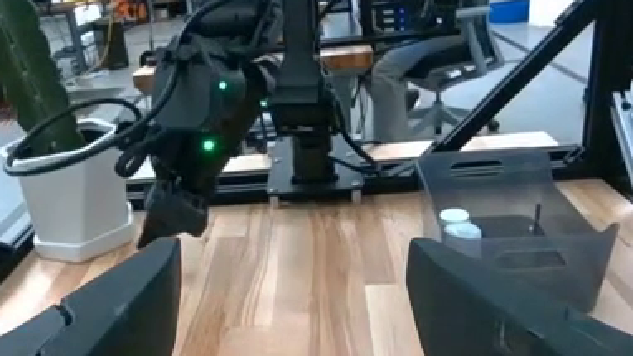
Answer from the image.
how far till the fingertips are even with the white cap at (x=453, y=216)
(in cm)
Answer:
35.4 centimetres more.
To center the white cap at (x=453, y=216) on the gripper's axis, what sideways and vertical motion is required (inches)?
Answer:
Go 6.7 inches to the right and 6.0 inches down.
